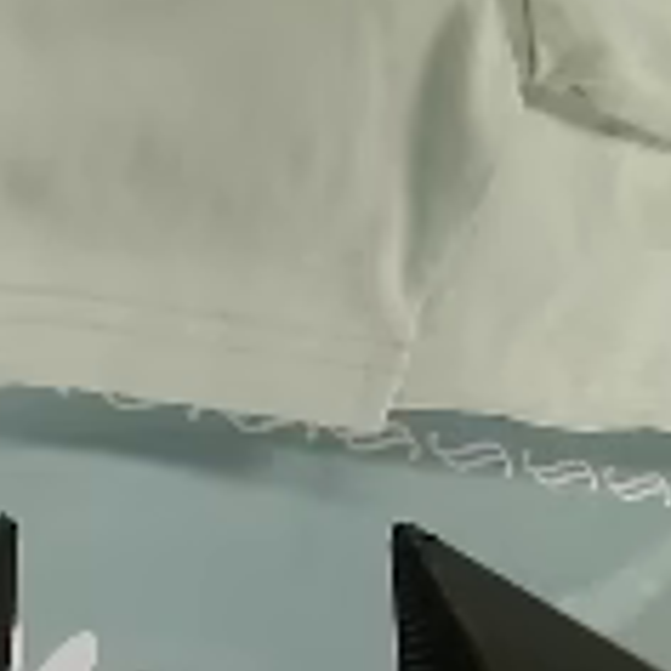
* **depth to the surface at (x=605, y=36) (cm):** 38
* **the surface at (x=258, y=292) depth value (cm):** 32
* **foreground pick, the surface at (x=503, y=253) vs the surface at (x=133, y=480):** surface at (x=133, y=480)
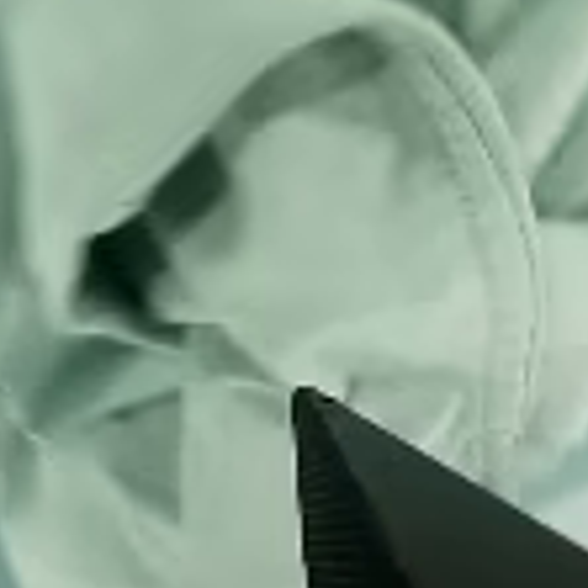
* **depth to the surface at (x=452, y=34) (cm):** 34
* **the surface at (x=50, y=82) depth value (cm):** 28
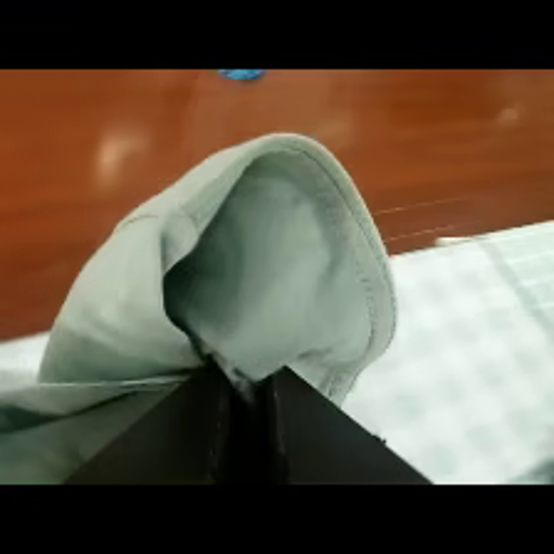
* **depth to the surface at (x=478, y=320) (cm):** 92
* **the surface at (x=488, y=396) depth value (cm):** 84
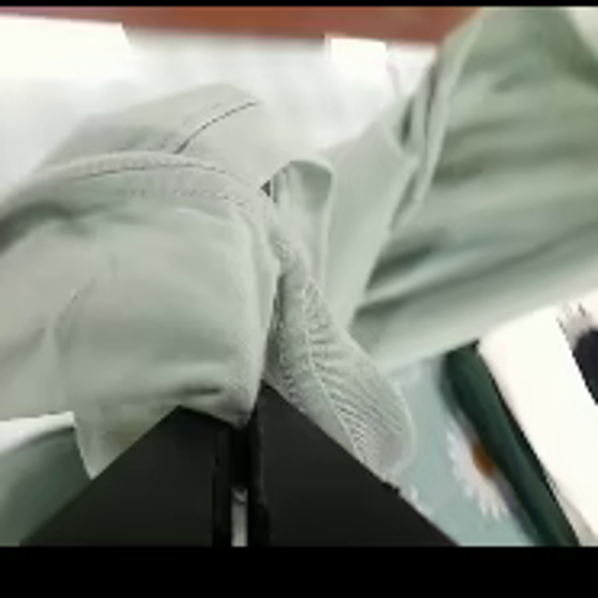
* **depth to the surface at (x=380, y=33) (cm):** 107
* **the surface at (x=467, y=429) depth value (cm):** 87
